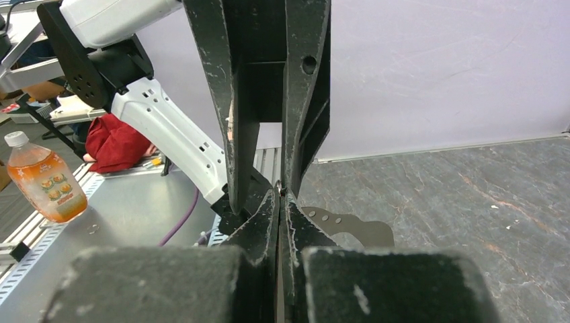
What depth does the camera see the point at column 131, row 227 at, in millimeters? 589 mm
distance the orange bottle @ column 44, row 178 and the point at column 208, row 214
Measure in millimeters. 322 mm
What's the camera depth reading for the orange bottle @ column 44, row 178, in millimeters? 559 mm
I need to know which of the point at column 117, row 175 and the point at column 123, row 237 is farther from the camera. the point at column 117, row 175
Taking 1000 mm as the threshold, is the point at column 208, row 214 beyond it from the camera? Write 1 for yes and 0 for no. 0
Does the point at column 242, row 303 appear closer to the camera than the point at column 427, row 66 in this picture? Write 1 for yes and 0 for no. 1
what is distance of the point at column 345, row 178 to the camera
Measure in millimeters. 624 mm
How distant is the point at column 345, row 178 from the point at column 242, row 303, in millimeters? 602 mm
